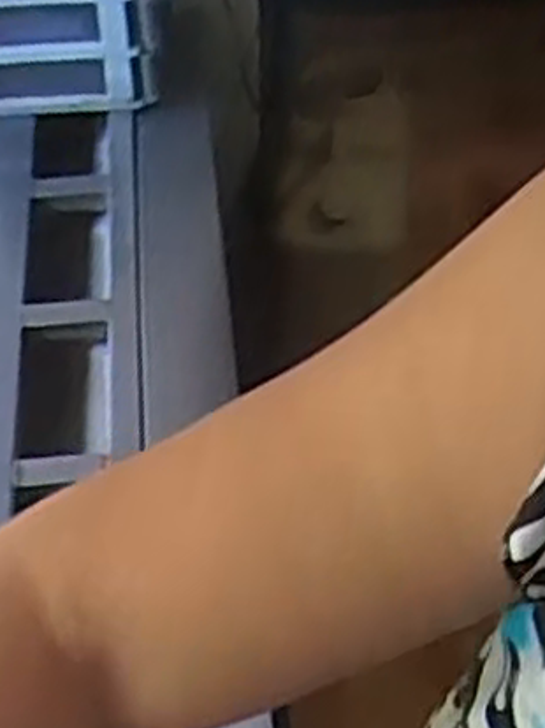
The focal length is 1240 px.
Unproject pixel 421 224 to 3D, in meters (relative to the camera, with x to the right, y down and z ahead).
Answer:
(0.192, -0.182, 1.632)

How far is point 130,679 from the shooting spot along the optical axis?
0.33 meters

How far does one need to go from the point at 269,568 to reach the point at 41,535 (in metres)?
0.07

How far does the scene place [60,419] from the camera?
1111 mm

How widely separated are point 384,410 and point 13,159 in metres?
1.07

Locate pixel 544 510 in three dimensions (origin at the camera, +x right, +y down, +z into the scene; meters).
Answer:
(0.058, 0.032, 0.270)

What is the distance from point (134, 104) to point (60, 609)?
104.8 centimetres

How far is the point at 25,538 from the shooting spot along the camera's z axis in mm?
338

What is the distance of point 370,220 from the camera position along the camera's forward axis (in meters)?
1.59

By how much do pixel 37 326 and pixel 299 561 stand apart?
2.708ft

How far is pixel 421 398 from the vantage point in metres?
0.29

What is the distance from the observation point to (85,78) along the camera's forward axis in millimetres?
1295

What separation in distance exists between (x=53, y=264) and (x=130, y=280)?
0.591ft

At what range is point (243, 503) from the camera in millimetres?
305

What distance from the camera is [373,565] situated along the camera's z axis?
0.988 ft

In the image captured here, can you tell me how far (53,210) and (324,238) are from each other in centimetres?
45.0

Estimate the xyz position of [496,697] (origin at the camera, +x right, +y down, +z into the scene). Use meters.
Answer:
(0.056, 0.084, 0.315)

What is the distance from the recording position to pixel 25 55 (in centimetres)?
126.9
